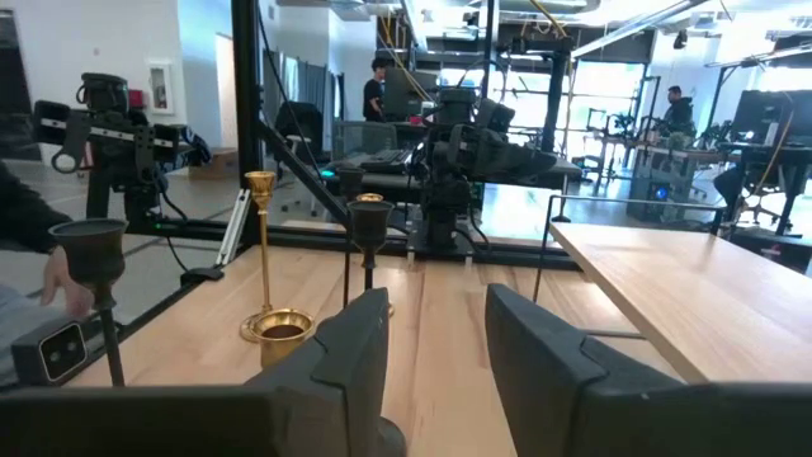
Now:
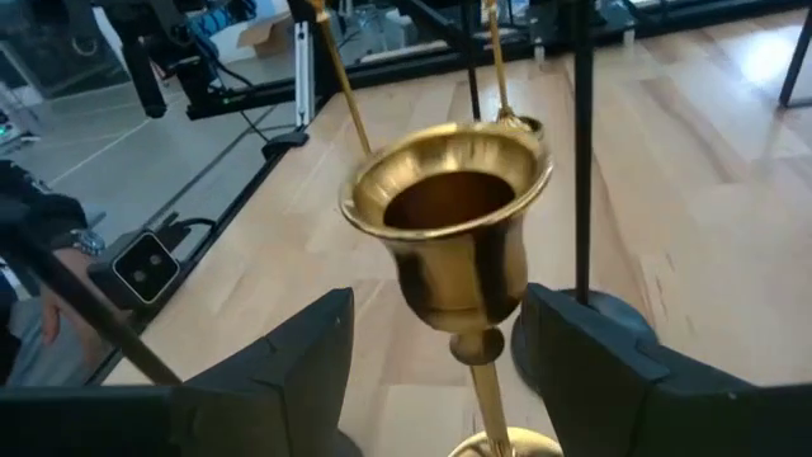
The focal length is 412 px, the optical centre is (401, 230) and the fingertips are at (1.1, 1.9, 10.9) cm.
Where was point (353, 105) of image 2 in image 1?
[265, 259]
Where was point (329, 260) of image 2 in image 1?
[217, 372]
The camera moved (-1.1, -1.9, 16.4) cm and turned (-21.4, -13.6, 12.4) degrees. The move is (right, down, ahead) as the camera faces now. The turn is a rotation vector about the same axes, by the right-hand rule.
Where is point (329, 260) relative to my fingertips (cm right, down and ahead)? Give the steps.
In image 1: (217, 372)
Lens distortion: small, but the parallax is too slight for a reliable depth
Depth ≈ 31.7 cm
Right of the camera = (x − centre x) × depth ÷ focal length = (329 − 401) × 31.7 ÷ 412 = -5.5 cm
Down from the camera = (y − centre y) × depth ÷ focal length = (260 − 230) × 31.7 ÷ 412 = 2.3 cm
From the fingertips = (right, down, depth) − fingertips = (-5.5, 2.3, 31.7) − (1.1, 1.9, 10.9) = (-6.6, 0.4, 20.8) cm
Between the fingers? no
